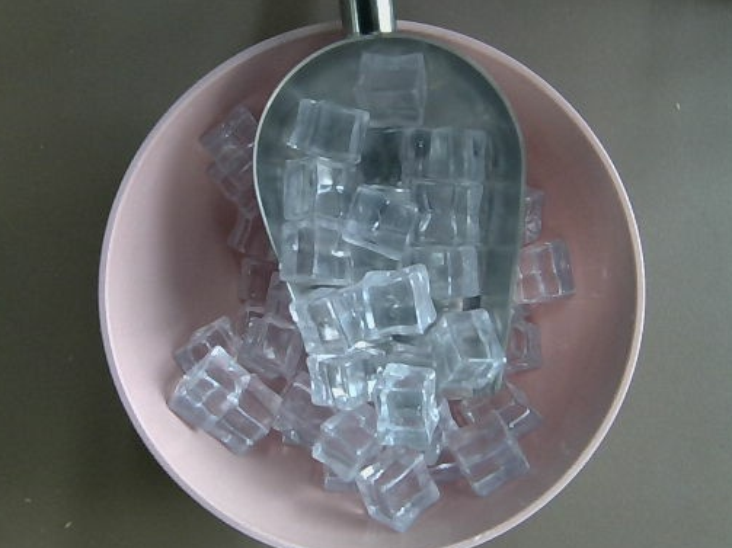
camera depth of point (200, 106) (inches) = 9.9
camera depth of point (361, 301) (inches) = 10.0
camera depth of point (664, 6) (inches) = 14.1
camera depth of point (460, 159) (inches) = 10.0
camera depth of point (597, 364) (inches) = 10.6
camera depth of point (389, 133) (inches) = 10.1
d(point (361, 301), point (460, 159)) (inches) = 2.6
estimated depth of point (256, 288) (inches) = 12.3
